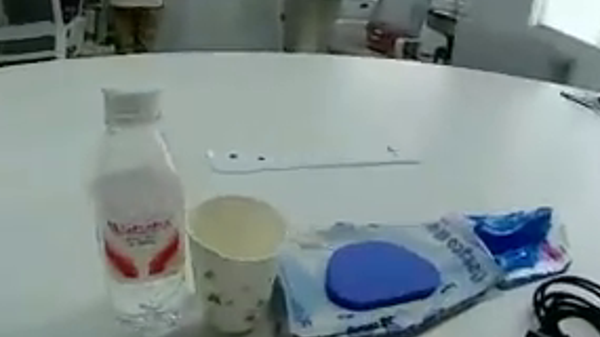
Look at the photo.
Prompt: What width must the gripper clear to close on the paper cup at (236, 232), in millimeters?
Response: Looks like 54 mm.

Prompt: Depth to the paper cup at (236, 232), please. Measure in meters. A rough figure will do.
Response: That's 0.32 m.

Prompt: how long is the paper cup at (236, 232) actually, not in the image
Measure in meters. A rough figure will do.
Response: About 0.10 m.

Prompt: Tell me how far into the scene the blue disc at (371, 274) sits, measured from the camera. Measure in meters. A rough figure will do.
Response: About 0.36 m from the camera.

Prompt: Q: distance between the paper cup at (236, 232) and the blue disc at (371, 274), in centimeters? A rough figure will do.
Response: I'd say 12 cm.

